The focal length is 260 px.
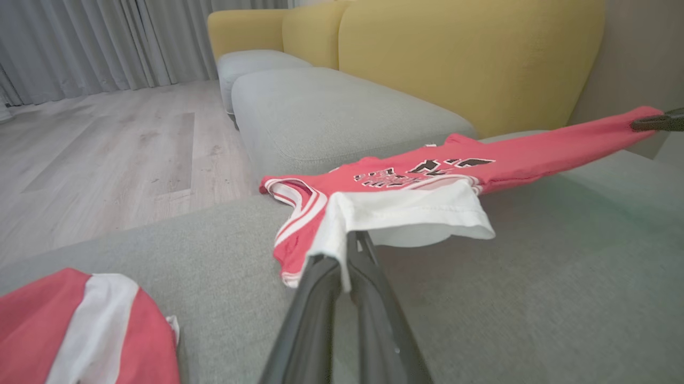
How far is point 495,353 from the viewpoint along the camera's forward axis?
175 mm

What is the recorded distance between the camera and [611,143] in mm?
260

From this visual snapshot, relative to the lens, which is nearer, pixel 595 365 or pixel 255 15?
pixel 595 365

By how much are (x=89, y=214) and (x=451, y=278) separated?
1.26 metres

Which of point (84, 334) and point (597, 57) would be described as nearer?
point (84, 334)

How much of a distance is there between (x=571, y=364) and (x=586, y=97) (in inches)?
36.77

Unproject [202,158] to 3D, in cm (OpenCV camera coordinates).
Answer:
(-70.3, -23.3, 130.5)

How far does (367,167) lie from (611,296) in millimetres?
303

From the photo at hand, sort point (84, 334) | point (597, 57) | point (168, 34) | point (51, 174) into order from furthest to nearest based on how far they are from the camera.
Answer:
point (168, 34)
point (51, 174)
point (597, 57)
point (84, 334)

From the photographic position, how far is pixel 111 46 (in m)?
2.49

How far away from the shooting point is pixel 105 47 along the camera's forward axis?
2460 mm

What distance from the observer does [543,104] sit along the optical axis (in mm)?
689

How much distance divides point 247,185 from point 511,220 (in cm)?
100.0

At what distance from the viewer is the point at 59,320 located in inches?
6.36

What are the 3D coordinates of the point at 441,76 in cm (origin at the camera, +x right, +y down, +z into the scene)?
(32.3, -41.8, 83.8)

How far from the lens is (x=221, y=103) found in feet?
7.00

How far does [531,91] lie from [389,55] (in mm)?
596

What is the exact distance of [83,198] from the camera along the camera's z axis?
3.355 feet

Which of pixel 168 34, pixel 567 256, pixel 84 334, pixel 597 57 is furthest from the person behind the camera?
pixel 168 34

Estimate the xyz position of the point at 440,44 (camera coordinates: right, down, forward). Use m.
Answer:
(0.314, -0.511, 0.815)

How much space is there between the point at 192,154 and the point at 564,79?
152.3 cm

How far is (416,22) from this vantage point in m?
0.89

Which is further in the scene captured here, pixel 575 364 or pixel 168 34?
pixel 168 34
